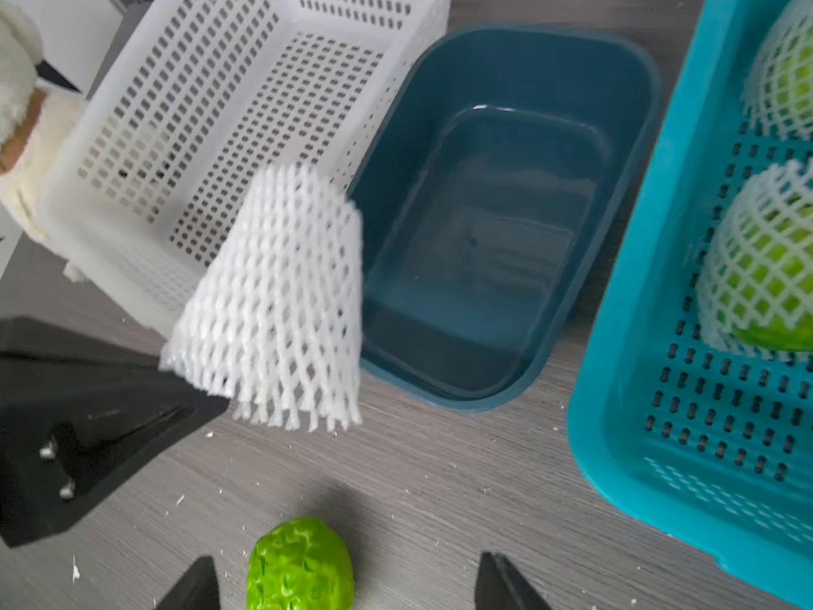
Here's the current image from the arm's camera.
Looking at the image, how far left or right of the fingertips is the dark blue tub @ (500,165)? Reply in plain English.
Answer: My estimate is 0.110m to the right.
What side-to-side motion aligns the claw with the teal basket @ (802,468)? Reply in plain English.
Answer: Approximately 0.238m to the right.
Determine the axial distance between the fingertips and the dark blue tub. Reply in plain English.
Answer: That'd be 0.291m.
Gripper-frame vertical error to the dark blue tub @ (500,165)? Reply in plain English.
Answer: Shift 0.053m up.
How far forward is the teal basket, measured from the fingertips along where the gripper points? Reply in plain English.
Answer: Still 0.110m.
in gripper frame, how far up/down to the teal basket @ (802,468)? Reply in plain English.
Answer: Move 0.072m down.
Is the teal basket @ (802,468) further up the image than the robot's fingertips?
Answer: Yes.
